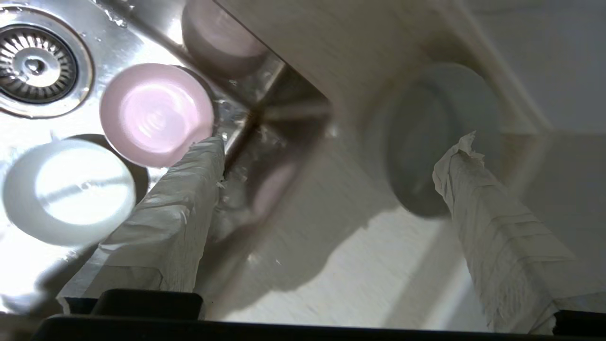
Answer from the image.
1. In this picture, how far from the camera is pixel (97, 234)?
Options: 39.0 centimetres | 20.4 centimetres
39.0 centimetres
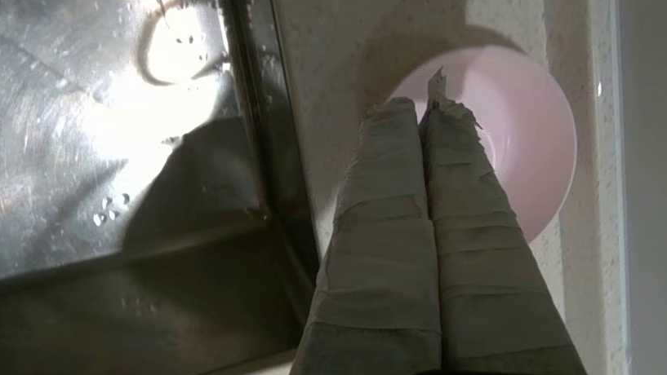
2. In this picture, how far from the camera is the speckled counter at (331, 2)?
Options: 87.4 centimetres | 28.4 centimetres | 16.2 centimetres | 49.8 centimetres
28.4 centimetres
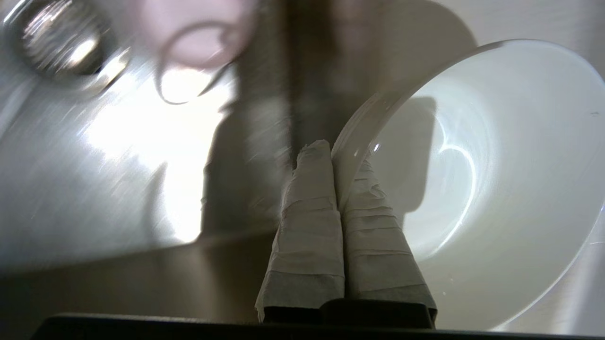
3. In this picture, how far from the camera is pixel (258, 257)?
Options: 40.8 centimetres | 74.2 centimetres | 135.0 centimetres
40.8 centimetres
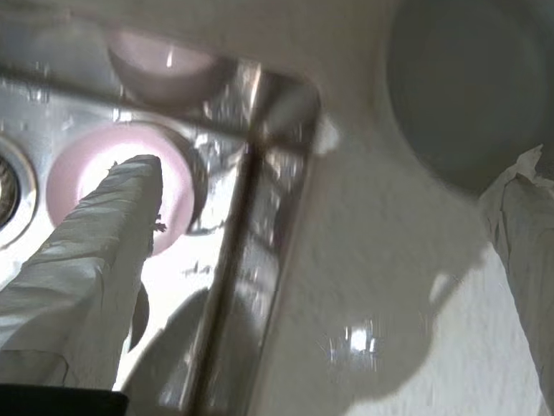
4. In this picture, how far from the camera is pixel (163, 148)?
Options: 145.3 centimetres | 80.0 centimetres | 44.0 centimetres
44.0 centimetres
